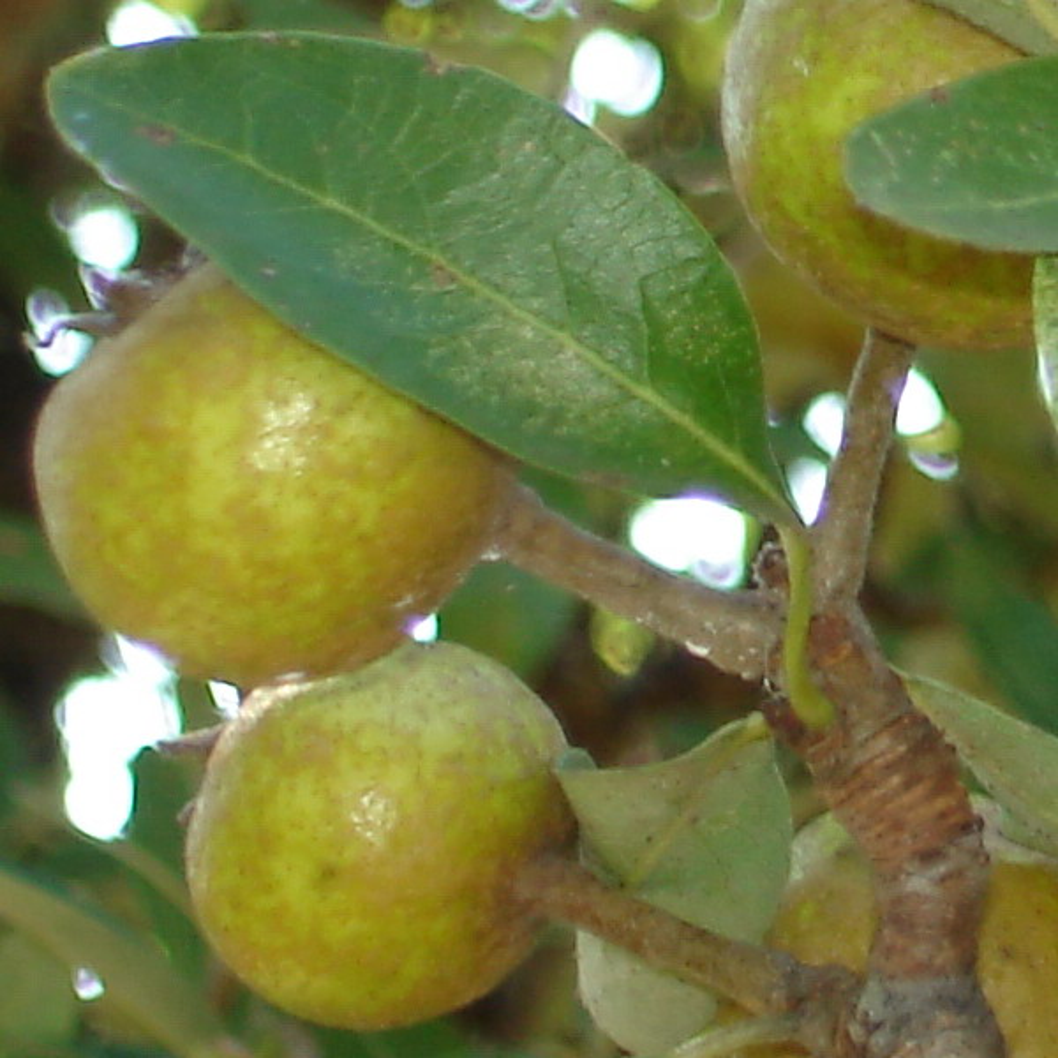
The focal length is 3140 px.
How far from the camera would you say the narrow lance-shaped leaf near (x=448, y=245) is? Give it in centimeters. 20.2 cm
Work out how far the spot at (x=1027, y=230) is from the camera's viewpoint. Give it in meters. 0.187 m
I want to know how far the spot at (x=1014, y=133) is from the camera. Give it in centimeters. 19.2 cm
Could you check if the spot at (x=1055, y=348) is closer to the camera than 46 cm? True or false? true
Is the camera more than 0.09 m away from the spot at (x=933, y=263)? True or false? true
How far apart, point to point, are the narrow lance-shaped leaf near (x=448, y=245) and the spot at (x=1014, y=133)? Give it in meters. 0.037 m
